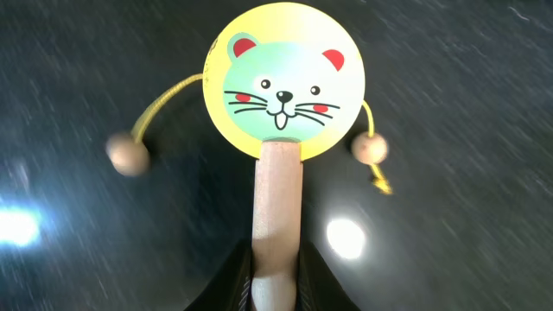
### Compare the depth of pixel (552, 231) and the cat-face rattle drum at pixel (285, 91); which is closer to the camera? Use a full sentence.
Of the two, pixel (552, 231) and the cat-face rattle drum at pixel (285, 91), the one nearest the camera is the cat-face rattle drum at pixel (285, 91).

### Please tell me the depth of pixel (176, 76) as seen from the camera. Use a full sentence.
As far as I can tell, pixel (176, 76) is 10.3 centimetres from the camera.

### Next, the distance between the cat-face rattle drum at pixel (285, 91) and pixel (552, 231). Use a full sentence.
The estimated distance from pixel (552, 231) to the cat-face rattle drum at pixel (285, 91) is 13.0 centimetres.

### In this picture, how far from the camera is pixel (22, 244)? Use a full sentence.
In this image, the depth of pixel (22, 244) is roughly 10.2 centimetres.

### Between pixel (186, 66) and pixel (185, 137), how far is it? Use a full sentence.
Going straight from pixel (185, 137) to pixel (186, 66) covers 2.6 centimetres.

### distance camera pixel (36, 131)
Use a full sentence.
Relative to the camera, pixel (36, 131) sits at a depth of 10.0 centimetres.

